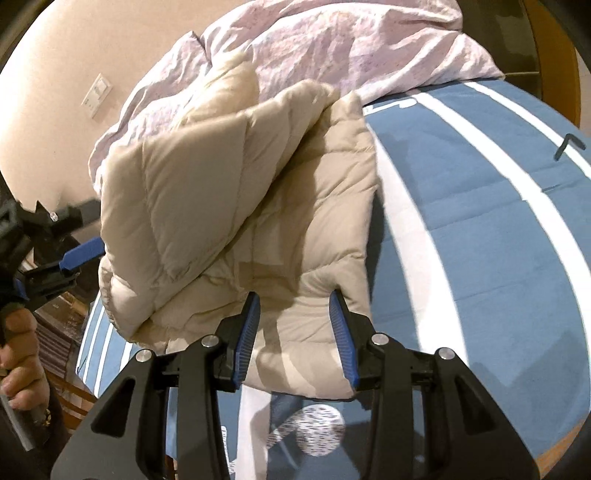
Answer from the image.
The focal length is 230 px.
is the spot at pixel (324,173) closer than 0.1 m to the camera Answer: no
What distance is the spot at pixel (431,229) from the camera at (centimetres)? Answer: 15.6 cm
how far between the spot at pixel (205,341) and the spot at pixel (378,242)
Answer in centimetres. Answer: 14.7 cm
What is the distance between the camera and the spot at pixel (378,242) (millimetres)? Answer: 175 mm
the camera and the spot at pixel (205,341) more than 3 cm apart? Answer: yes
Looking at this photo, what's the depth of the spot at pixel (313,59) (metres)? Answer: 0.306 m
